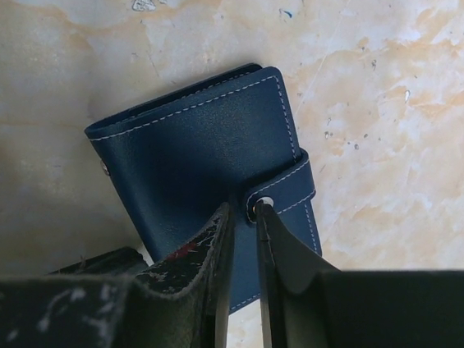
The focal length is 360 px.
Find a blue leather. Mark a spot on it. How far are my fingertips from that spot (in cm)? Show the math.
Where the fingertips would meet: at (246, 209), depth ≈ 14.9 cm
Blue leather: at (198, 148), depth ≈ 14.1 cm
Forward = object depth - fingertip depth = 14.1 - 14.9 = -0.8 cm
Right of the fingertips ≈ -1.9 cm
Down from the fingertips ≈ -2.5 cm
Total distance = sqrt(forward^2 + right^2 + down^2) = sqrt((-0.8)^2 + (-1.9)^2 + (-2.5)^2) = 3.2 cm
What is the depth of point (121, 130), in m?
0.130
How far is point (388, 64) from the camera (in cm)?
17.9
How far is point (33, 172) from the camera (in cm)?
13.2
